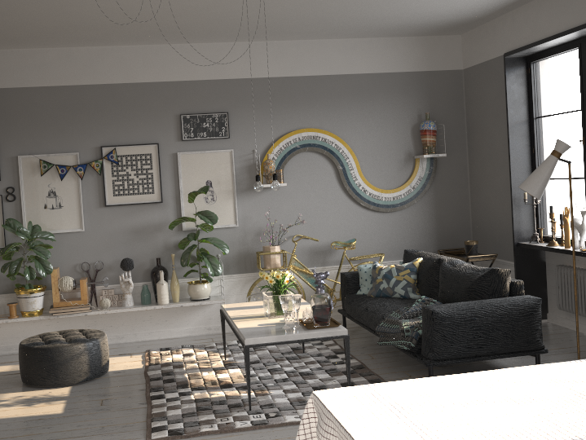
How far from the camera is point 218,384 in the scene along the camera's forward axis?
552cm

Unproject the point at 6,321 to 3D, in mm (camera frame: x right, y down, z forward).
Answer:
(-2721, 965, 6769)

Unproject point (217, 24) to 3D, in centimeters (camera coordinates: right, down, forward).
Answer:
(-69, -178, 653)

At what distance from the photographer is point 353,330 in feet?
23.8

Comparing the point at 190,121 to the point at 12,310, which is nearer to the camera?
the point at 12,310

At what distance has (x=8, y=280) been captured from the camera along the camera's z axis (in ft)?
23.1

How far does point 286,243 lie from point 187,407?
115 inches

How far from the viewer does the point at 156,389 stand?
18.0 feet

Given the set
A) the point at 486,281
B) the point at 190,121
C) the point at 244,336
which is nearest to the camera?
the point at 244,336

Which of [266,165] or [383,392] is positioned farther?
[266,165]

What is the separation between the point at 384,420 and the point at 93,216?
5452 mm

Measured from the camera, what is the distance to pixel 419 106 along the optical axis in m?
7.86

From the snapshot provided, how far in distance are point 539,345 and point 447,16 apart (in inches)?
130

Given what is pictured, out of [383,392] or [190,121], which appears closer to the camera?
[383,392]

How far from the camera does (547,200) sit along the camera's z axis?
7162mm

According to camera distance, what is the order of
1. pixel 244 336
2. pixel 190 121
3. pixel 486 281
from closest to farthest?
1. pixel 244 336
2. pixel 486 281
3. pixel 190 121

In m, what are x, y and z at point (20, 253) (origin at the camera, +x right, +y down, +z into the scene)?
(-2.60, 0.32, 6.78)

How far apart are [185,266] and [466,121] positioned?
3431mm

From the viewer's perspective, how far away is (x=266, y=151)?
753 cm

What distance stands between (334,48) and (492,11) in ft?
5.44

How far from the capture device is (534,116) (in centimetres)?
700

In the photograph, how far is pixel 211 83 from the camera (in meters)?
7.38

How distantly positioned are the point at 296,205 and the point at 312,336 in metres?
2.87
